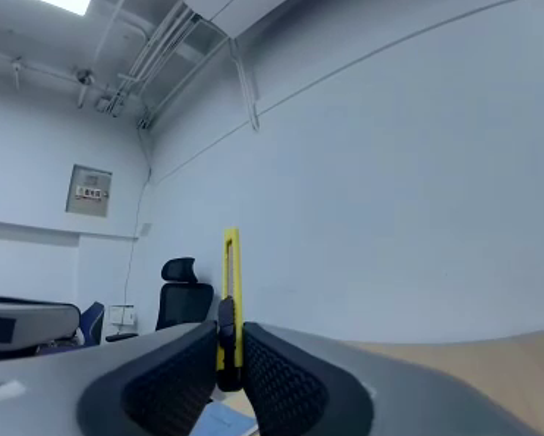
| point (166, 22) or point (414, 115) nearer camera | point (414, 115) |
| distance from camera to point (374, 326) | 868 mm |
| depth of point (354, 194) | 1007 mm |
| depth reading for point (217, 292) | 1435 mm |
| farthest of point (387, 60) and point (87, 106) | point (87, 106) |
